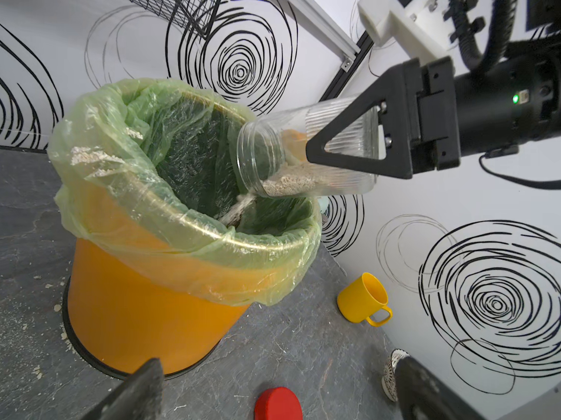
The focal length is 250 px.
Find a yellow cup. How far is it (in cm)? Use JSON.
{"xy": [361, 299], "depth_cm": 57.1}
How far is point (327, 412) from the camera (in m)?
0.431
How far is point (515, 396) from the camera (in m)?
0.556
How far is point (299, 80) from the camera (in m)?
0.691
